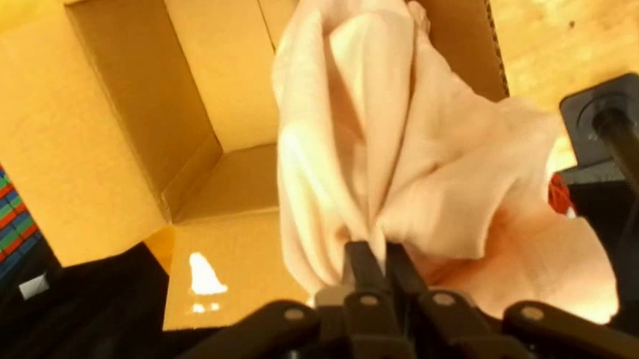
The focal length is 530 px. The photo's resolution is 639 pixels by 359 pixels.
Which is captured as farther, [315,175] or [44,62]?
[44,62]

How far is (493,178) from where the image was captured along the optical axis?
0.546ft

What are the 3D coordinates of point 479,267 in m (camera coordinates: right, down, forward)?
(0.048, 0.027, 0.164)

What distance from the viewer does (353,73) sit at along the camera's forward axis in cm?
17.9

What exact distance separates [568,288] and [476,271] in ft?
0.082

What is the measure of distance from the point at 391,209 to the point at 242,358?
0.078 m

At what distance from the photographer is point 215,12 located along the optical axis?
0.597 metres

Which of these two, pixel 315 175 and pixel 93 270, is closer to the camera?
pixel 315 175

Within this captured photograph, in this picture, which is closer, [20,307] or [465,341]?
[465,341]

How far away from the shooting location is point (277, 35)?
0.593 meters

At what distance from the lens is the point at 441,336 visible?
0.114 meters

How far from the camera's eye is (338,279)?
16.9 centimetres

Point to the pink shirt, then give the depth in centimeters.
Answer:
(387, 143), 17.2 centimeters

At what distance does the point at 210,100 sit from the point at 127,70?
14.7cm

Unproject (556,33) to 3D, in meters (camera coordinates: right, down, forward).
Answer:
(0.232, -0.144, 0.555)

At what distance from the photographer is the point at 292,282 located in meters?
0.460

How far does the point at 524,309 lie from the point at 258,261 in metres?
0.368

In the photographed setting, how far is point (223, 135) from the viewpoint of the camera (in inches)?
26.35
